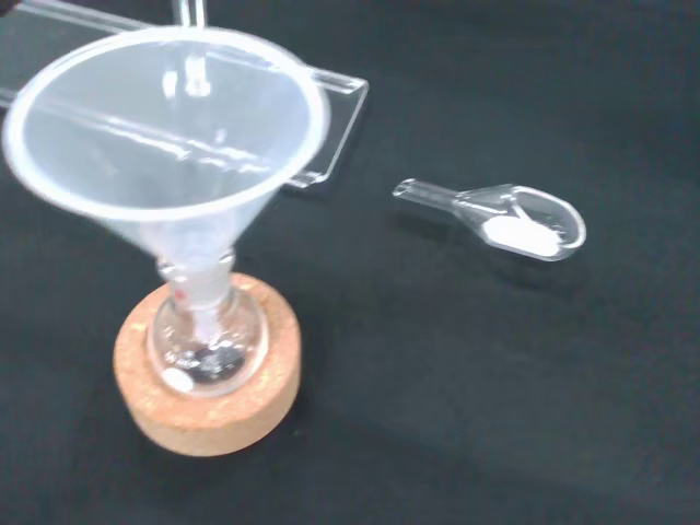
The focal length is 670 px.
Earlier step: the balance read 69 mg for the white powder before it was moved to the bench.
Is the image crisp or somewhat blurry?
Somewhat blurry
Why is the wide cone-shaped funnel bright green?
It isn't green; it's translucent white
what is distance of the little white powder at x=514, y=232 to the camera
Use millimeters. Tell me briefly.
That's 372 millimetres.
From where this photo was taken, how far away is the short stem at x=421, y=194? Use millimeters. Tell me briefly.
I'd say 389 millimetres.
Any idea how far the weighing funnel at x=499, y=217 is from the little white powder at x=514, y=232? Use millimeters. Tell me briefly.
Around 12 millimetres, point to point.
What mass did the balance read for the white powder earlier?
69 mg
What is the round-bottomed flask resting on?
A cork ring
